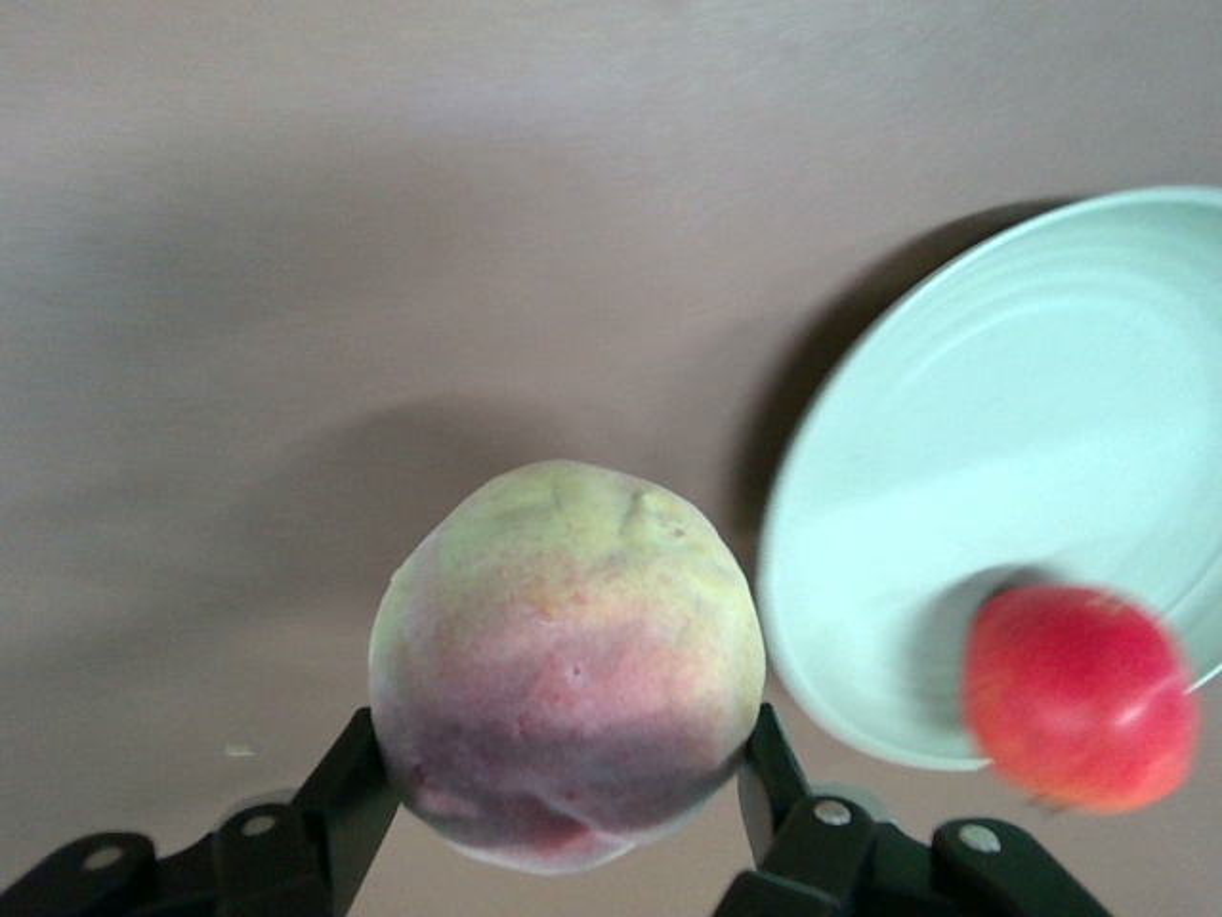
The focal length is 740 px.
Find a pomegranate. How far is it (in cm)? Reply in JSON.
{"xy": [1070, 698], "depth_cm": 24.0}
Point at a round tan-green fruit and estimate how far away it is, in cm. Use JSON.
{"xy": [568, 660], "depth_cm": 12.7}
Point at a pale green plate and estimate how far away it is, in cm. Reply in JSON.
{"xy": [955, 518], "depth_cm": 26.9}
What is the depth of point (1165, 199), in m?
0.219
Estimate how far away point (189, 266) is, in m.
0.205
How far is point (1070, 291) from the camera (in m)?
0.237
